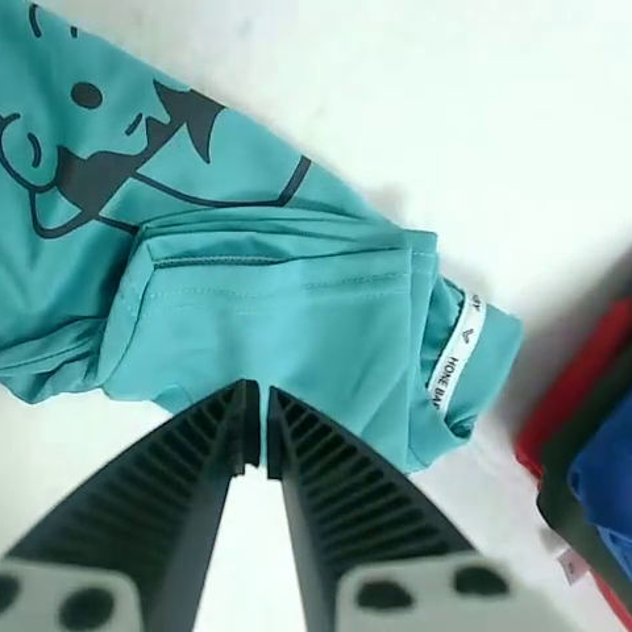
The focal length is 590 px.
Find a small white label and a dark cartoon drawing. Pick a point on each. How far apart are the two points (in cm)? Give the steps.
Small white label: at (461, 349), depth ~ 23.8 cm
Dark cartoon drawing: at (82, 144), depth ~ 21.9 cm
Difference across the image ~ 16.4 cm
Depth difference = 23.8 - 21.9 = 1.9 cm
Straight-line distance = sqrt(difference across the image**2 + depth difference**2) = sqrt(16.4**2 + 1.9**2) = 16.5 cm
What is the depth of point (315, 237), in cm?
23.2
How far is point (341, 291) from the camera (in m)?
0.23
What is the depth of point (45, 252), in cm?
22.2
